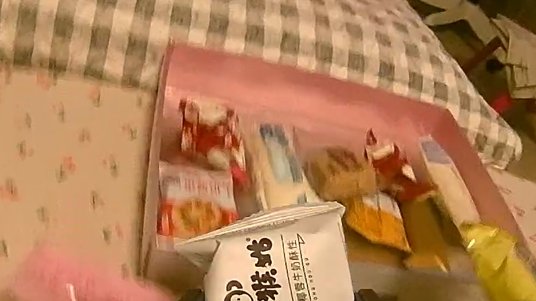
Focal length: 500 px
<question>If this were one lens of a stereo pair, which would show the smaller disparity between left and right images: the yellow packet near <509, 273> or the brown snack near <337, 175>?</question>
<answer>the brown snack</answer>
<question>In 'the yellow packet near <509, 273> is ___ the camera than the brown snack', which phrase, closer to or farther from, would make the sentence right?</question>
<answer>closer to</answer>
<question>A tool is carried from the brown snack straight over to the yellow packet near <509, 273>. Does it head right or left in the picture?</question>
<answer>right</answer>
<question>If you scatter-plot the objects' pixel coordinates on matplotlib's default y-up axes without inverting them, which of the yellow packet near <509, 273> or the brown snack is plotted lower?</question>
<answer>the brown snack</answer>
<question>If this photo were turned upside down, would the brown snack show up to the right or left of the yellow packet near <509, 273>?</question>
<answer>right</answer>
